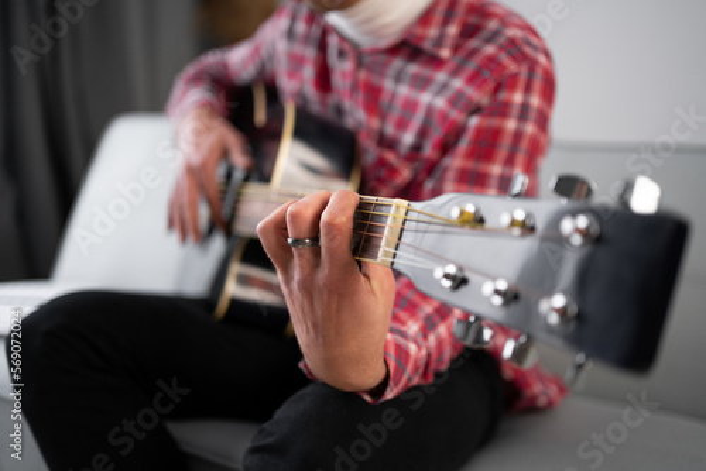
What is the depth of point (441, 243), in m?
0.399
